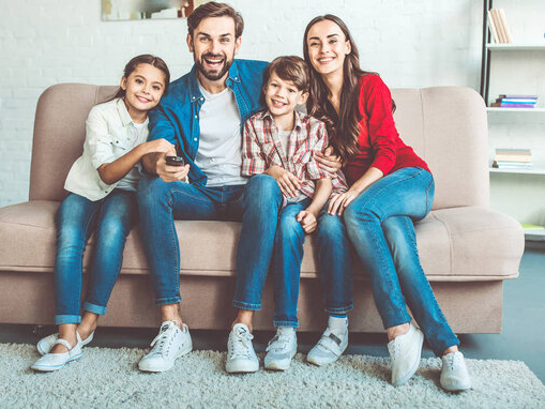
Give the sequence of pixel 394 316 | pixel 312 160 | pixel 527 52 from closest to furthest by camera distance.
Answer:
pixel 394 316, pixel 312 160, pixel 527 52

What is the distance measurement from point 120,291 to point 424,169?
1.09 metres

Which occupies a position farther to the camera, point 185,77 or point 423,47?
point 423,47

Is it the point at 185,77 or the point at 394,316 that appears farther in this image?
the point at 185,77

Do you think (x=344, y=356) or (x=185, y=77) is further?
(x=185, y=77)

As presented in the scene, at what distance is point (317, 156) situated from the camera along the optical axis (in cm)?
181

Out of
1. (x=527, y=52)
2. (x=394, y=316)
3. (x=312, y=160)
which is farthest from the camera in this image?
(x=527, y=52)

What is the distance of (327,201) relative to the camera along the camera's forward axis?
173 cm

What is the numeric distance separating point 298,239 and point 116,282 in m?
0.62

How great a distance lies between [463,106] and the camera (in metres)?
2.08

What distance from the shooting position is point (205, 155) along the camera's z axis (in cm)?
189

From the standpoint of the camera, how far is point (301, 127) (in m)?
1.82

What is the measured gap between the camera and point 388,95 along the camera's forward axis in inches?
72.7

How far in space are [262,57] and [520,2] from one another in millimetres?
1703

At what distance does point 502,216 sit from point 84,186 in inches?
54.0

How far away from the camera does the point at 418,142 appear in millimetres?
2051

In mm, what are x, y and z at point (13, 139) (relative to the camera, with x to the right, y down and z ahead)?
(-2007, -502, 4000)

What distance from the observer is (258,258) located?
4.99 feet

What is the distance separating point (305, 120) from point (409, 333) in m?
0.82

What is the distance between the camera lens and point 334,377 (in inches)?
56.6

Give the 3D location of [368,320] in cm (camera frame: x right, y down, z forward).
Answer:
(31, 37, 167)

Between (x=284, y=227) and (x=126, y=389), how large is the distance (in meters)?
0.62

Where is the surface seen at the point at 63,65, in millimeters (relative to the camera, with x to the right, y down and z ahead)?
(-1567, -1040, 3881)
